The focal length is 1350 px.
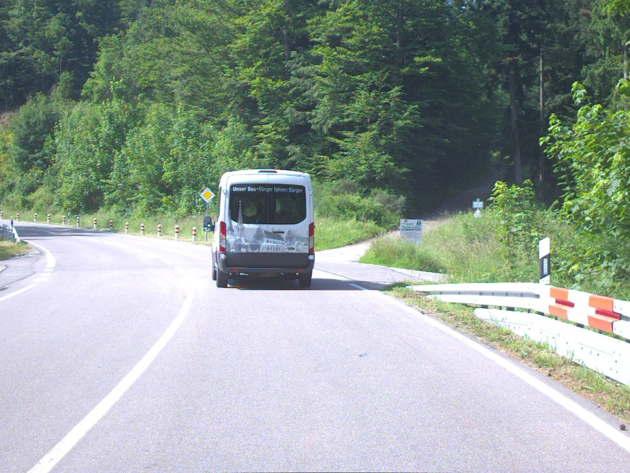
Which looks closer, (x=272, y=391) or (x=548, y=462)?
(x=548, y=462)

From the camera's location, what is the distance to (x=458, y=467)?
8208 mm

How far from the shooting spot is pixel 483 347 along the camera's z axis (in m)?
15.4

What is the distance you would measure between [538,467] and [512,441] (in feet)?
3.28

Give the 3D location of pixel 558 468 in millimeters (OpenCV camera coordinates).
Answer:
(1471, 1384, 8120)

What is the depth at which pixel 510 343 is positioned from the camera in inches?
619

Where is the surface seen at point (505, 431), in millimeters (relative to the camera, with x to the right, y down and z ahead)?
(1349, 1369, 9524)

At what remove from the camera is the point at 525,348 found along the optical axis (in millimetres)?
14904

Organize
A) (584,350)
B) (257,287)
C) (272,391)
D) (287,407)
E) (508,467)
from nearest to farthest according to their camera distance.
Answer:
1. (508,467)
2. (287,407)
3. (272,391)
4. (584,350)
5. (257,287)

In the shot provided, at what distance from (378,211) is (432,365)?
64361 mm

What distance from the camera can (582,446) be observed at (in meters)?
8.92

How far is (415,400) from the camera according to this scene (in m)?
11.1

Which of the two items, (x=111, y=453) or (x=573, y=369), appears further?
(x=573, y=369)

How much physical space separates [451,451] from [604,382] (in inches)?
137

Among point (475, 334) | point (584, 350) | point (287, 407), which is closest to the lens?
point (287, 407)

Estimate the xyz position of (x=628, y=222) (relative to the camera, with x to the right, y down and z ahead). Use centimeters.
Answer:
(436, -20, 1872)

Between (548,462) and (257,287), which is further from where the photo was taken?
(257,287)

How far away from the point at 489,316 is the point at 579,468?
37.3ft

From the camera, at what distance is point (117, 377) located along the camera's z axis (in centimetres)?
1267

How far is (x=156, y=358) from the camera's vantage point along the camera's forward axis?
46.5ft

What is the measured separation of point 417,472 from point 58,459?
7.34 ft

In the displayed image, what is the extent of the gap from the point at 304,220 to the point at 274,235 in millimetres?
678

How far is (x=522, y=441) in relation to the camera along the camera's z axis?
9.08m
